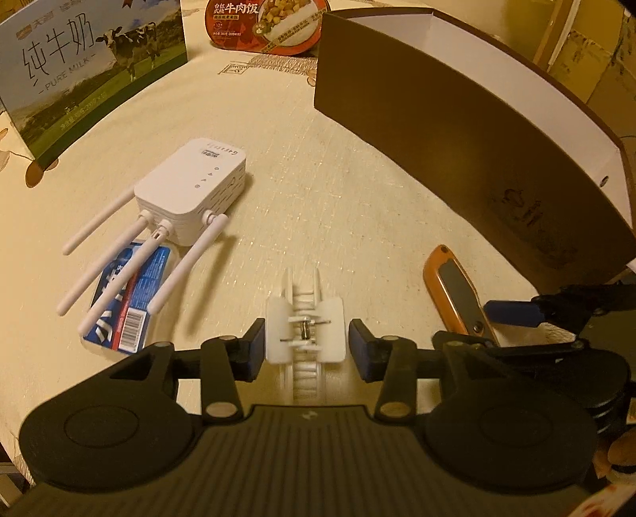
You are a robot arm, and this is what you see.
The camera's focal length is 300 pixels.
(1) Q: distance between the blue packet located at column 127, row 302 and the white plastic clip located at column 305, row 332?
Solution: approximately 115 mm
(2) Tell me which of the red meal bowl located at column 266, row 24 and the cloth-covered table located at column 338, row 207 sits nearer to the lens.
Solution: the cloth-covered table
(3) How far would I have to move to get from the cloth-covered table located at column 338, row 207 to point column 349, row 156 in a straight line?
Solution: approximately 67 mm
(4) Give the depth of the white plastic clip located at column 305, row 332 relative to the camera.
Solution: approximately 143 mm
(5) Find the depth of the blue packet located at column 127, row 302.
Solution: approximately 161 mm
